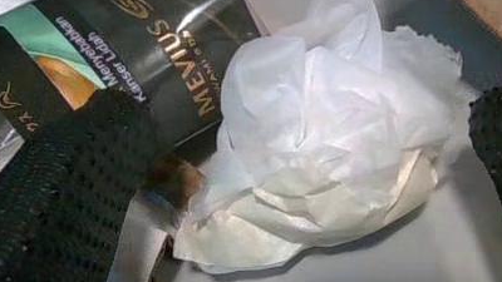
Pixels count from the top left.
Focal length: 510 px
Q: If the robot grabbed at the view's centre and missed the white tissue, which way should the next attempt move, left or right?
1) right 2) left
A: 1
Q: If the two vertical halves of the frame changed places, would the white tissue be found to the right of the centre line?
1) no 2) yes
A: 1
